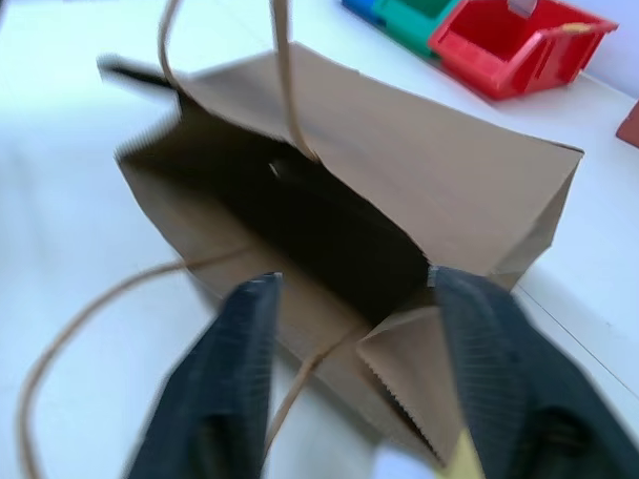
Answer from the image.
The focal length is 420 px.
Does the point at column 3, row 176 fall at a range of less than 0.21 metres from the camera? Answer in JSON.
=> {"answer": false}
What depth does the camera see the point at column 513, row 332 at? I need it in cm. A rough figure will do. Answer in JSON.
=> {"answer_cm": 7}
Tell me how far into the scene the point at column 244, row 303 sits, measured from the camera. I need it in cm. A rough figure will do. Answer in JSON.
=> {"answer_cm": 8}
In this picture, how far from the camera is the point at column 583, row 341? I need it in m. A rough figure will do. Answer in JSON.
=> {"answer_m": 0.27}
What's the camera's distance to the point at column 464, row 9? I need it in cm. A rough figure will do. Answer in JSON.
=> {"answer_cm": 52}
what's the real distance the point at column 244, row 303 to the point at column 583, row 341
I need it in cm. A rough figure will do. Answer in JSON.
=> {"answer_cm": 27}
